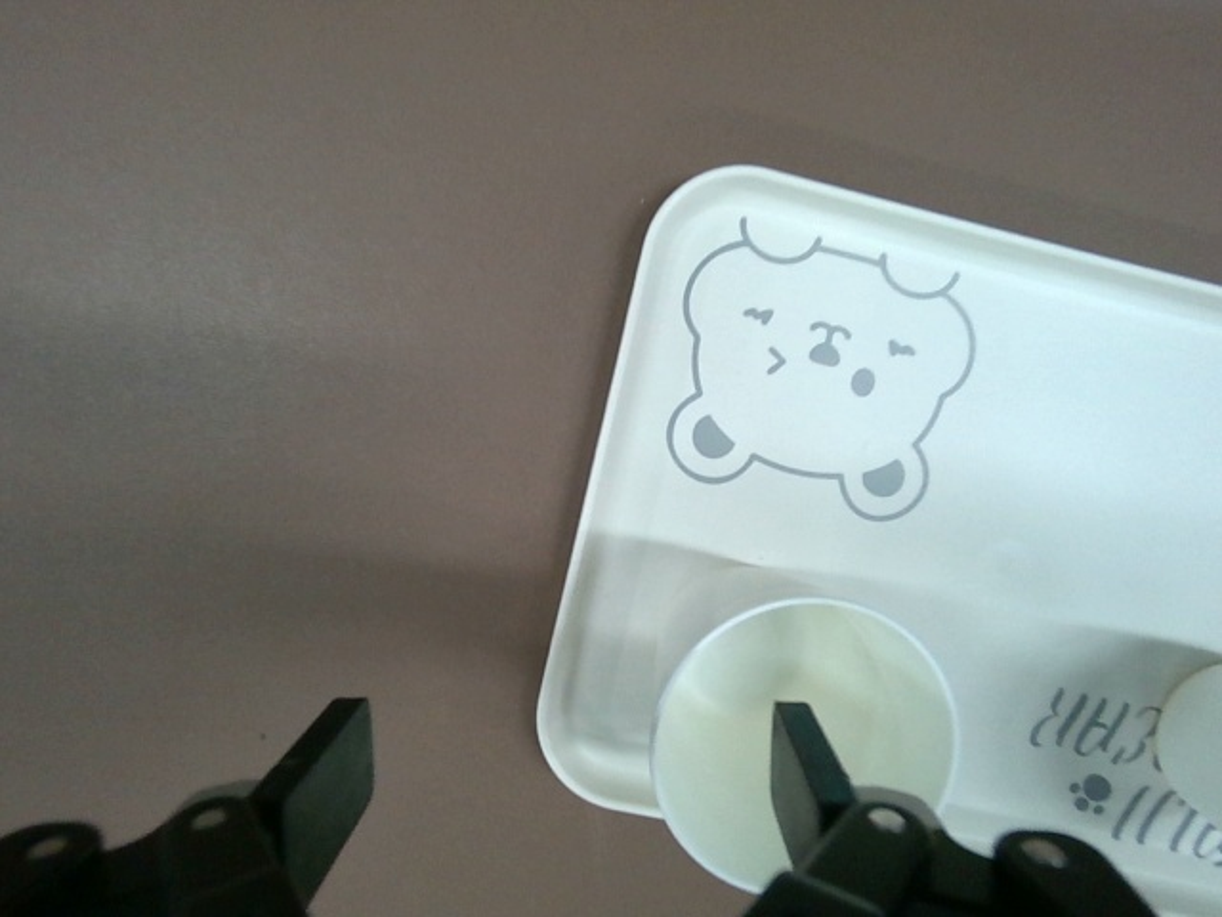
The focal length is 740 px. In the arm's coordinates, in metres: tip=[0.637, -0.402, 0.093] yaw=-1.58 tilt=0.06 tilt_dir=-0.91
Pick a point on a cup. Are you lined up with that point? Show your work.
Cup: at (829, 654)
Where the gripper would land: (575, 633)
Gap right in the image ~ 0.087 m
Gap up in the image ~ -0.008 m
Image right, in the arm's axes = (cos(yaw), sin(yaw)) = (cos(-1.58), sin(-1.58)) = (-0.009, -1.000)
Image up, in the arm's axes = (-sin(yaw), cos(yaw)) = (1.000, -0.009)
Move = gap right * image right + gap up * image up = 0.087 * (-0.009, -1.000) + (-0.008) * (1.000, -0.009) = (-0.009, -0.087) m
New position = tip + move = (0.637, -0.402) + (-0.009, -0.087) = (0.628, -0.489) m
Length of the move = sqrt((-0.009)**2 + (-0.087)**2) = 0.087 m
Lined up (within 0.02 m)? 0.087 >= 0.02, so no
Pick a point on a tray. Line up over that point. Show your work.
Tray: at (940, 419)
Where the gripper would land: (575, 633)
Gap right in the image ~ 0.129 m
Gap up in the image ~ 0.072 m
Image right, in the arm's axes = (cos(yaw), sin(yaw)) = (cos(-1.58), sin(-1.58)) = (-0.009, -1.000)
Image up, in the arm's axes = (-sin(yaw), cos(yaw)) = (1.000, -0.009)
Move = gap right * image right + gap up * image up = 0.129 * (-0.009, -1.000) + 0.072 * (1.000, -0.009) = (0.071, -0.130) m
New position = tip + move = (0.637, -0.402) + (0.071, -0.130) = (0.708, -0.532) m
Length of the move = sqrt(0.071**2 + (-0.130)**2) = 0.148 m
Lined up to begin with (within 0.02 m)? 0.148 >= 0.02, so no
